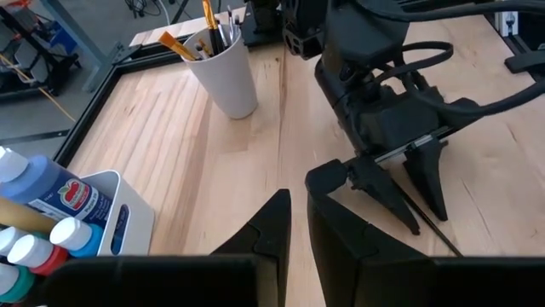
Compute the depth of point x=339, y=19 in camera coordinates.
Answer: About 0.22 m from the camera.
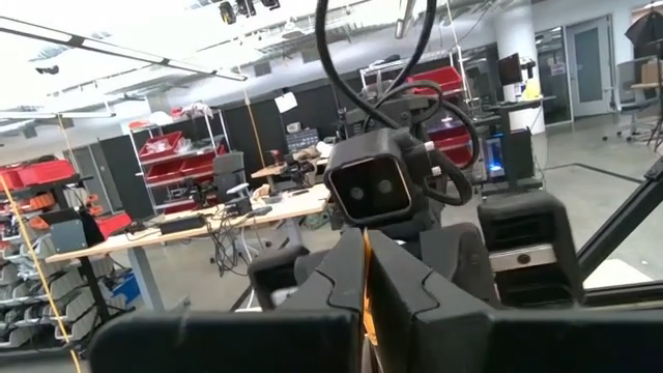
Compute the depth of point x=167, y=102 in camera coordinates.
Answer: About 4.72 m from the camera.
